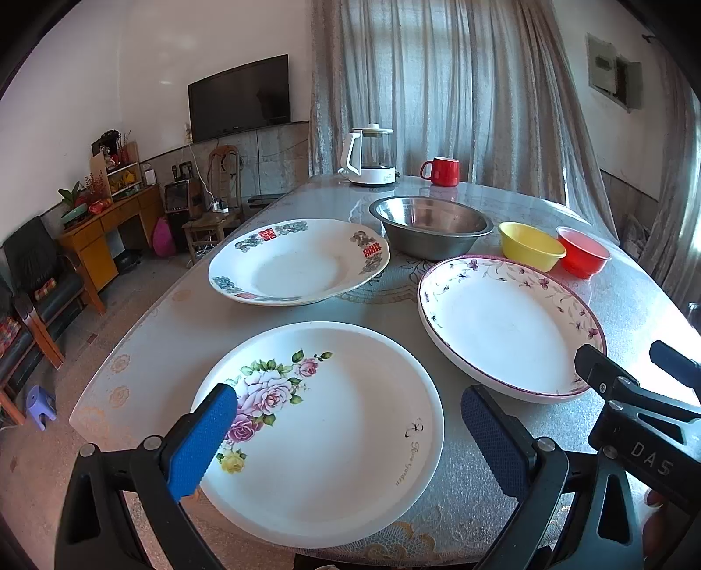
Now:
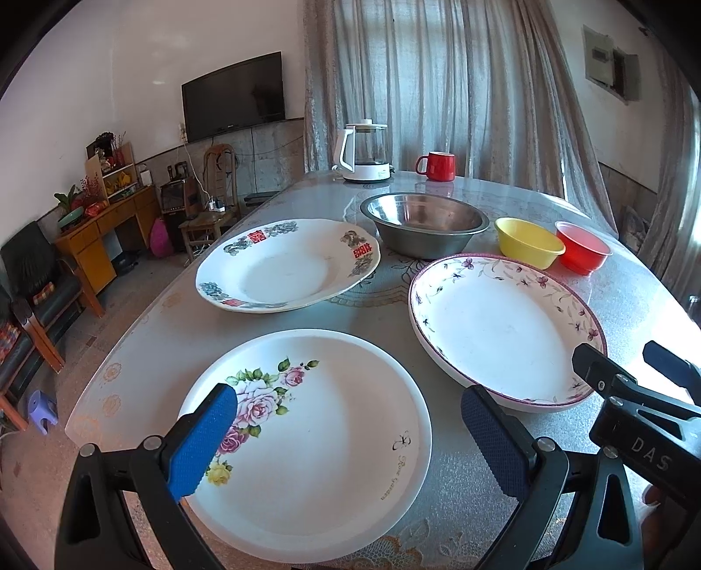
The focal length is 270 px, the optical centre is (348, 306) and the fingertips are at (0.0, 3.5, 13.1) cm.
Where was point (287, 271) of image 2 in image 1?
[297, 268]
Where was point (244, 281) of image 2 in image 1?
[256, 277]
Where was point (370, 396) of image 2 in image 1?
[383, 386]
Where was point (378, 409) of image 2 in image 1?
[391, 398]
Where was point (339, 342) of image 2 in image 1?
[353, 334]
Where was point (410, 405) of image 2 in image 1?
[423, 394]
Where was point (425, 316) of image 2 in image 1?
[432, 312]
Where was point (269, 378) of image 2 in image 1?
[283, 368]
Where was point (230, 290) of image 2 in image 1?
[242, 284]
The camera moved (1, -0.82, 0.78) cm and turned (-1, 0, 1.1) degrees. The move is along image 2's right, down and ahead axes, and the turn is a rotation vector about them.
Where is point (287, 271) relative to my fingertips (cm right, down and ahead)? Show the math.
Match in image 1: (297, 268)
Lens distortion: small
Without the rotation = (297, 268) rotated by (1, 0, -1.1) degrees = (296, 264)
Disparity in x = 296 − 287 = 9 px, too small to triangulate
Depth ≈ 30.7 cm
Right of the camera ≈ -7.2 cm
Down from the camera ≈ -4.1 cm
Offset = (right, down, depth) − fingertips = (-7.2, -4.1, 30.7) − (0.0, 3.5, 13.1) = (-7.2, -7.6, 17.6) cm
Would closing now pinch that exact spot? no
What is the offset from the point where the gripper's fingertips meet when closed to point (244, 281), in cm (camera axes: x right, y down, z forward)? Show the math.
Match in image 1: (256, 277)
Lens distortion: too large to triangulate
Depth ≈ 28.7 cm
Right of the camera ≈ -11.7 cm
Down from the camera ≈ -2.8 cm
Offset = (right, down, depth) − fingertips = (-11.7, -2.8, 28.7) − (0.0, 3.5, 13.1) = (-11.7, -6.3, 15.6) cm
Would closing now pinch that exact spot? no
